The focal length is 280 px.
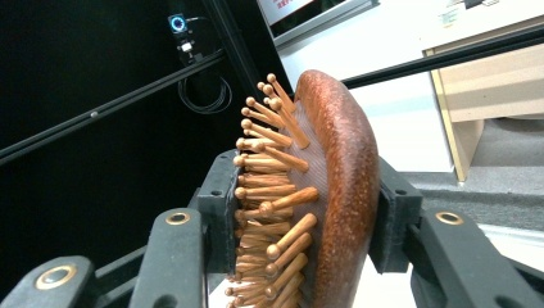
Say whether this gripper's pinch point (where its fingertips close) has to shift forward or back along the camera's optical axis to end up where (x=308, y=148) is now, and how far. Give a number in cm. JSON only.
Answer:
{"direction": "back", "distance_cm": 2.2}

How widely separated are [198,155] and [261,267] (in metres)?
1.336

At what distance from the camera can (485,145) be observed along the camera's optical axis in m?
1.482

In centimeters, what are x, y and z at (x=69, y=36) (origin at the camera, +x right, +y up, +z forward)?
(-75.1, 43.7, 103.1)

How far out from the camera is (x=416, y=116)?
1.281 m

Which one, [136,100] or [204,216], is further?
[136,100]

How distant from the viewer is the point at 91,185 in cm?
107.9

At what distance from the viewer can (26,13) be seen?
951 mm

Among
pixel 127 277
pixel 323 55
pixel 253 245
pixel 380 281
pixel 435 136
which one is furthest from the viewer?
pixel 323 55

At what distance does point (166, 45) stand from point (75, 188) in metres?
0.712

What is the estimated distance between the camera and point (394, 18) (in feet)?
3.668

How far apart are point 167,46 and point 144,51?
0.365 feet

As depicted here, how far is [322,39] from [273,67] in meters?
0.277

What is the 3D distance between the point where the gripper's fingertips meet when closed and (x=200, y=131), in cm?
132.5

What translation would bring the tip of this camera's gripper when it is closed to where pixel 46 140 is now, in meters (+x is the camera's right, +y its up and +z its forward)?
(-0.772, 0.051, 0.827)

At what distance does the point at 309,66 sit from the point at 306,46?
0.101m

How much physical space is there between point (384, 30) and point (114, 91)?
1141 millimetres

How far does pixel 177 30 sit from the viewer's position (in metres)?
1.253

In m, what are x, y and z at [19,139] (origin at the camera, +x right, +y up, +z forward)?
(-0.848, 0.049, 0.933)

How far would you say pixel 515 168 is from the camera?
125.7 cm

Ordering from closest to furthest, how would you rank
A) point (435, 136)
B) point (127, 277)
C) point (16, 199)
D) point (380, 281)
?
point (127, 277), point (380, 281), point (16, 199), point (435, 136)

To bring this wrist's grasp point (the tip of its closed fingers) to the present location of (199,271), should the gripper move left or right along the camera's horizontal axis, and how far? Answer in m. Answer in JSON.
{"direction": "left", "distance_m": 0.023}

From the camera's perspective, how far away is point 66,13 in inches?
40.18

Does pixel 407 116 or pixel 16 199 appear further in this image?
pixel 407 116

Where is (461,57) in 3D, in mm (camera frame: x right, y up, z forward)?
(553, 281, 806)

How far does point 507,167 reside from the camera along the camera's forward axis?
128.2cm

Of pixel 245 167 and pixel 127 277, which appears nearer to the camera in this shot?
pixel 127 277
